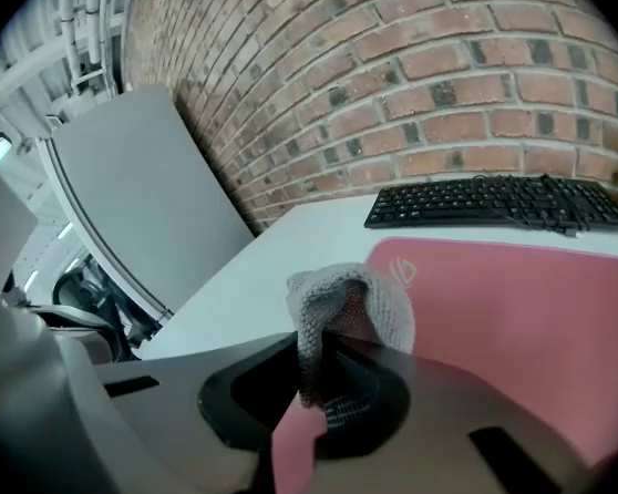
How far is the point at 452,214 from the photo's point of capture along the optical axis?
0.569 ft

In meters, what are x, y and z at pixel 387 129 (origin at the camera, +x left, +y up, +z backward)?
(-0.149, 0.226, -0.263)

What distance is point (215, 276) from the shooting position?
384 mm

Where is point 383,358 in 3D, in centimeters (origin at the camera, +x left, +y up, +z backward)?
(-3.4, -5.1, -6.4)

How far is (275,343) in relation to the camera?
3.34 inches

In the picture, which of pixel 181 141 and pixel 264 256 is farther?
pixel 181 141

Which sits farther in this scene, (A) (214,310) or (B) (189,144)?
(B) (189,144)

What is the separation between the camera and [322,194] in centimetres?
46.9

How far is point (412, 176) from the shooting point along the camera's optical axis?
295 millimetres

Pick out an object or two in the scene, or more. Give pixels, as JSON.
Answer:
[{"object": "grey cloth", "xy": [353, 291]}]

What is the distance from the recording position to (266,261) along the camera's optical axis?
12.69 inches

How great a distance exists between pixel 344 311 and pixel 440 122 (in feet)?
1.11

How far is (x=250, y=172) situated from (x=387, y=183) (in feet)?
1.60

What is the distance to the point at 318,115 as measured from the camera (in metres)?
0.32

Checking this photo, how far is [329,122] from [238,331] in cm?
42.8

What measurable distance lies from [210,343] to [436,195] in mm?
402

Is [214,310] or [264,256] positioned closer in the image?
[214,310]

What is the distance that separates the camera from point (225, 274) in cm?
36.6
